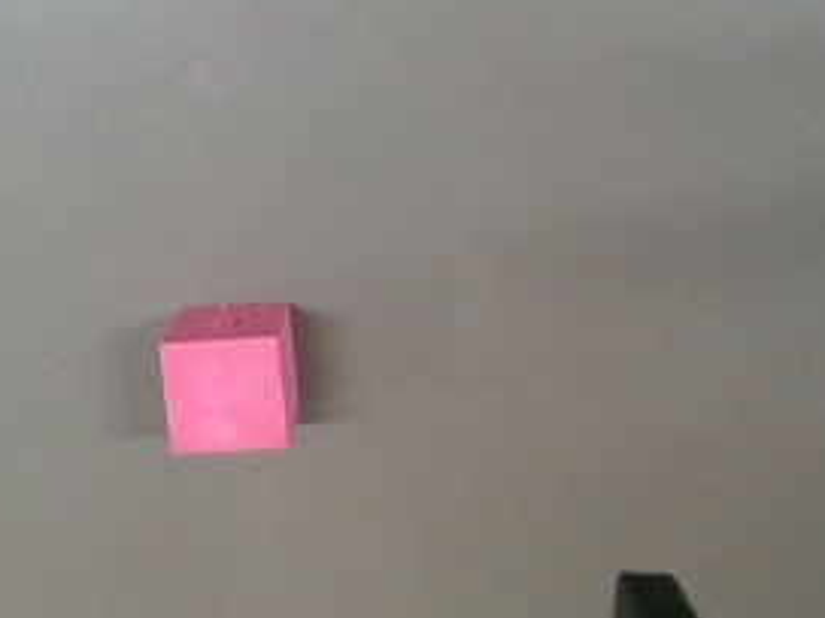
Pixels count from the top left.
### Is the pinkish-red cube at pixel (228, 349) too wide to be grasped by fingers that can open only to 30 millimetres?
yes

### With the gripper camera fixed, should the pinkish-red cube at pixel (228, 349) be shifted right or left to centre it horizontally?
right

